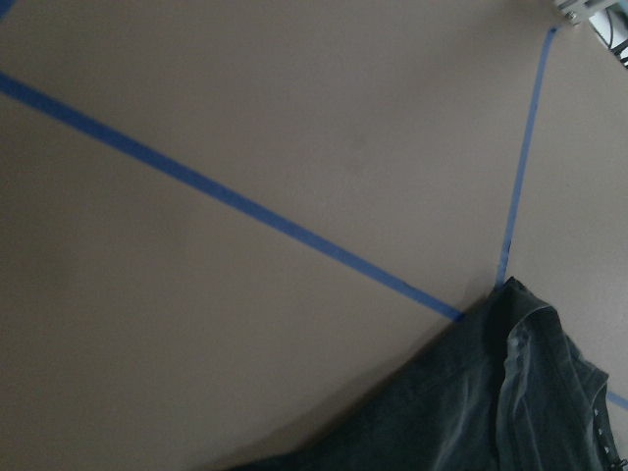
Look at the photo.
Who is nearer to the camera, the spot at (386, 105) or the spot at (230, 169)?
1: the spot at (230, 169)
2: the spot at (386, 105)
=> 1
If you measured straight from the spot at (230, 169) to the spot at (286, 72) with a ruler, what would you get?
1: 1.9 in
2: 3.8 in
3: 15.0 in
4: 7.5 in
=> 2
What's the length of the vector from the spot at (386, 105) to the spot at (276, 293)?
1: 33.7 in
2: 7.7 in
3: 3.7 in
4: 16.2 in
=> 2
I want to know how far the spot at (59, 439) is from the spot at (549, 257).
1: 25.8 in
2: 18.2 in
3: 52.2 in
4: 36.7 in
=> 2
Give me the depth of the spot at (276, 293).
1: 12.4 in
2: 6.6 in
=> 1
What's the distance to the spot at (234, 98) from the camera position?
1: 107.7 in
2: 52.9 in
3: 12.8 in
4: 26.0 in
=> 3
